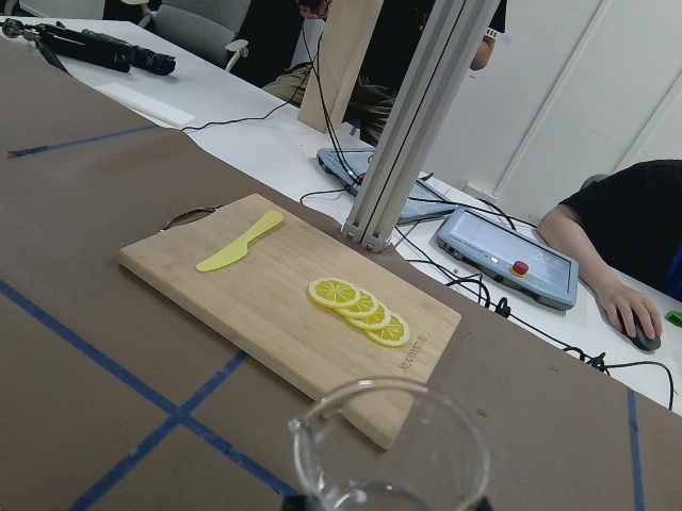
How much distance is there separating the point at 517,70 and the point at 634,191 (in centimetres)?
127.4

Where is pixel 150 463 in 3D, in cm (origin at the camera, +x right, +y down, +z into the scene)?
(-13.8, 15.1, 35.5)

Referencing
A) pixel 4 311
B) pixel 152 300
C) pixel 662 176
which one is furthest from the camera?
pixel 662 176

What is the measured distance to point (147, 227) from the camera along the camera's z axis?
579 mm

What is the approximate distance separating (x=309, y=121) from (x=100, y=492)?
115.7cm

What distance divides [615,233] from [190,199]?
106.5 cm

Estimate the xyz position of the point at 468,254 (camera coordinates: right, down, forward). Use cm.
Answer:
(25.1, 0.2, 97.9)

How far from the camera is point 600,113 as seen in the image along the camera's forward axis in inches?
86.82

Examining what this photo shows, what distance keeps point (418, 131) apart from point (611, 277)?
0.704m

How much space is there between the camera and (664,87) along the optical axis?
207.4 centimetres

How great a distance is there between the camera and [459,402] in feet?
1.679

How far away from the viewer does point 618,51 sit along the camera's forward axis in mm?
2094

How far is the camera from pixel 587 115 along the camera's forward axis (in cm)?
223.1

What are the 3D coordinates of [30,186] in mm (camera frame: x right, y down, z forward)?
(-361, -78, 569)

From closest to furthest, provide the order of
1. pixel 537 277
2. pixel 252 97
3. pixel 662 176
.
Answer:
1. pixel 537 277
2. pixel 662 176
3. pixel 252 97

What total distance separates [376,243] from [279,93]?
1.008 metres

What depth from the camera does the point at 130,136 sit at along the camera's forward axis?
0.746 meters

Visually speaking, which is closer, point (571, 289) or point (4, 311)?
point (4, 311)

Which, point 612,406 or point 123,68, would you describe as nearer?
point 612,406

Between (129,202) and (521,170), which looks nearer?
(129,202)

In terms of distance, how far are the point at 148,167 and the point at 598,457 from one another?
0.659m

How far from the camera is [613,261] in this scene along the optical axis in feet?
4.140

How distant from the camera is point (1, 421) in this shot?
34.3cm
